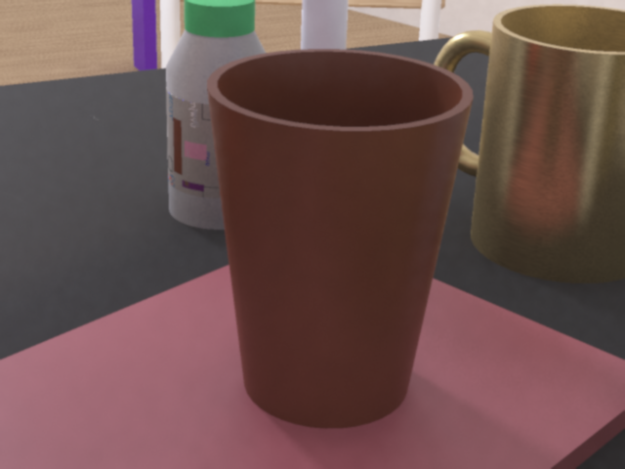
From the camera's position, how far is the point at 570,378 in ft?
1.222

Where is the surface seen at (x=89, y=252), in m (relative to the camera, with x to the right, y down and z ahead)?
(-0.093, 0.008, 0.464)

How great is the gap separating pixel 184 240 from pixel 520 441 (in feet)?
0.629

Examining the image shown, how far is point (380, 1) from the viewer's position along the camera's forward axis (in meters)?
1.616

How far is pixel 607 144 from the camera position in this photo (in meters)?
0.428

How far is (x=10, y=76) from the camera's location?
3.214 m

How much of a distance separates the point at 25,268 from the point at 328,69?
0.166 m

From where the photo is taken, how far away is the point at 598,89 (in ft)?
1.375

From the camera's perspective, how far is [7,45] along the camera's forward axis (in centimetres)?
350.3

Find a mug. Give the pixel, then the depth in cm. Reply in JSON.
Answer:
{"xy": [550, 142], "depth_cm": 43.3}

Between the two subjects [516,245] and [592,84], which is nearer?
[592,84]

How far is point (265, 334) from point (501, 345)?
10.0cm

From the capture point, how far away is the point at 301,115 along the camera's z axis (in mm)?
360

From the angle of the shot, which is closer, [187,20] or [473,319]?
[473,319]

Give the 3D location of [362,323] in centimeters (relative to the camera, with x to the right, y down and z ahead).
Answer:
(1.5, 2.6, 32.2)

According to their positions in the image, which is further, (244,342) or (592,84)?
(592,84)

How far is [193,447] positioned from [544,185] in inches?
7.39

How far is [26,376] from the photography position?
0.362 m
